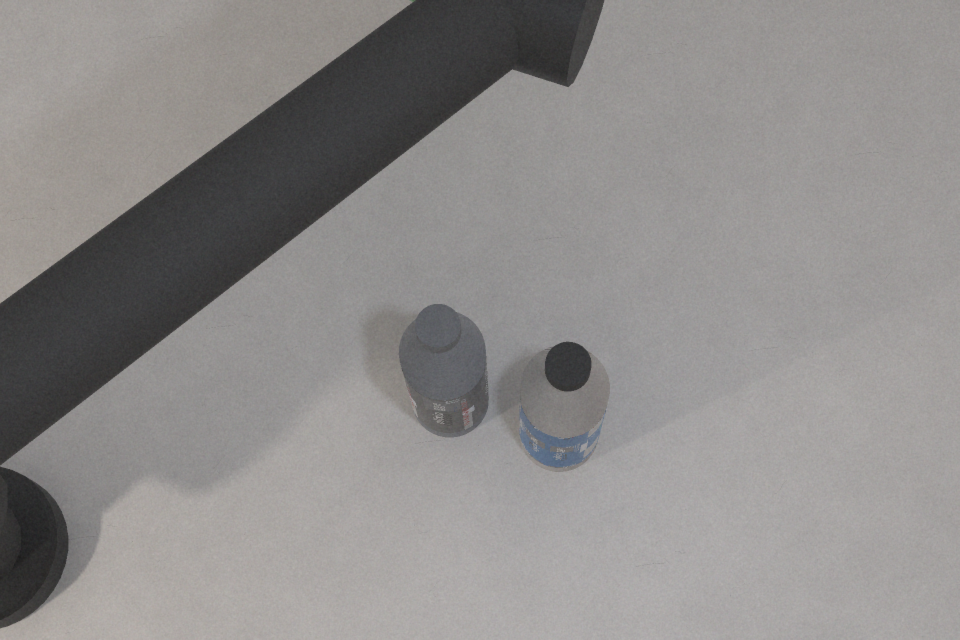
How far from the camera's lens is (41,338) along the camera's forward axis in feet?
2.367

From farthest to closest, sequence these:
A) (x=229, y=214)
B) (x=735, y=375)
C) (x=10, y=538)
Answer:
(x=735, y=375) > (x=10, y=538) > (x=229, y=214)

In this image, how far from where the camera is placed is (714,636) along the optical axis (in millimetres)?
996

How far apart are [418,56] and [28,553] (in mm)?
482

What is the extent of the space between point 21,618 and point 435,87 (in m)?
0.519

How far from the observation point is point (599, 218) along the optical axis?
1103 millimetres

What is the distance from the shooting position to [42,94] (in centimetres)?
115.1

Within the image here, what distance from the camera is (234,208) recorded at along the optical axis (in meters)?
0.761

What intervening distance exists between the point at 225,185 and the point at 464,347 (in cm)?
21.7

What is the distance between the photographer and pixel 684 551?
1.016 metres

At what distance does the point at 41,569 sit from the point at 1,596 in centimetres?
3.4

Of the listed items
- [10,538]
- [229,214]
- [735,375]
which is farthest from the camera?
[735,375]

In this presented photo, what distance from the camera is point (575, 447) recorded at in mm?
964

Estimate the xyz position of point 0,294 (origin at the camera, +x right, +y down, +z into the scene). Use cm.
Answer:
(-39.0, -2.1, 109.4)

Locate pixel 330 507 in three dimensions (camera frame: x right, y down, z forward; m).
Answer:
(-0.115, 0.144, 1.033)

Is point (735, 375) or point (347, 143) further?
point (735, 375)

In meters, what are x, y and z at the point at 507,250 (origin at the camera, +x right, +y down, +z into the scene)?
(0.022, -0.057, 1.096)

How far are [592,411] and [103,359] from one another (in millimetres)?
331

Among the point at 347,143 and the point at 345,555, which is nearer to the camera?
the point at 347,143

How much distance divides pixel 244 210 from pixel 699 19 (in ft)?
1.799

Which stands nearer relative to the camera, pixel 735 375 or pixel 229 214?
pixel 229 214

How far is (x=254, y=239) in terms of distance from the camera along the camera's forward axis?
0.770 meters

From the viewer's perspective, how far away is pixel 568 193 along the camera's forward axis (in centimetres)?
111.1
